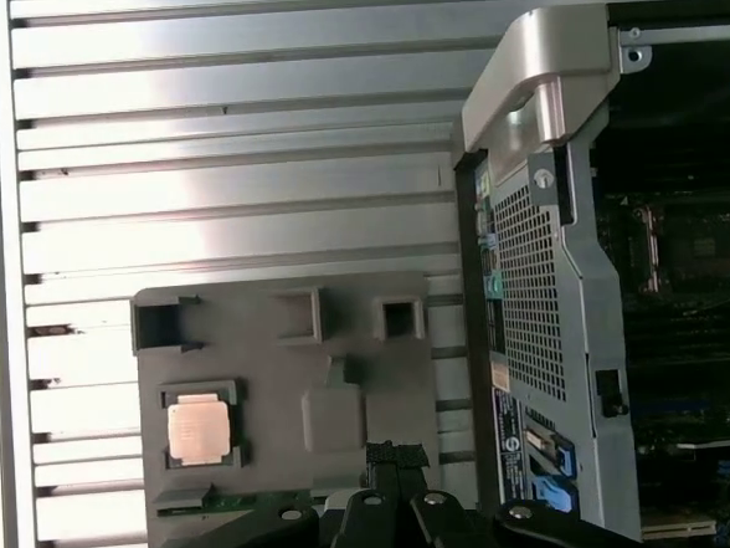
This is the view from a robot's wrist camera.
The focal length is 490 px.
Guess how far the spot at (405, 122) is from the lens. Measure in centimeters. 37.9 centimeters
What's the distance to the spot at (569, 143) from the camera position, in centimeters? 22.4 centimeters
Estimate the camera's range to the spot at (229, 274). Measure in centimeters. 37.0 centimeters
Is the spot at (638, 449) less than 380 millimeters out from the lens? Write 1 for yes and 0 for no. 1
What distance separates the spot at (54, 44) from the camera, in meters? 0.376 meters
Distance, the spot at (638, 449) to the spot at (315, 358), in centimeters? 21.8 centimeters
